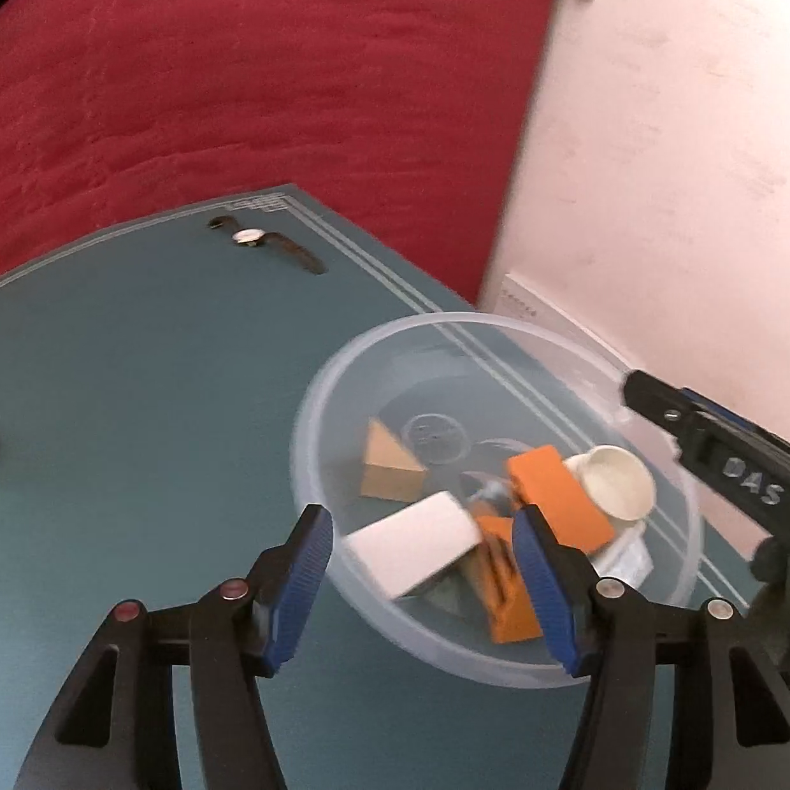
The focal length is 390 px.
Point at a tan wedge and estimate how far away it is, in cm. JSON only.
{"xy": [388, 467], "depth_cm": 17.1}
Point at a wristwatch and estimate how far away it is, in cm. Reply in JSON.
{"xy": [249, 237], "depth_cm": 34.4}
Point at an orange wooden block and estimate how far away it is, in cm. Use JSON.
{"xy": [502, 599], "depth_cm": 14.1}
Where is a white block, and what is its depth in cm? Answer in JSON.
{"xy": [411, 547], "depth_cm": 14.5}
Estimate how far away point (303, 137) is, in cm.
45.4
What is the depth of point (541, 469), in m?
0.185
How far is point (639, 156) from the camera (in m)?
0.541
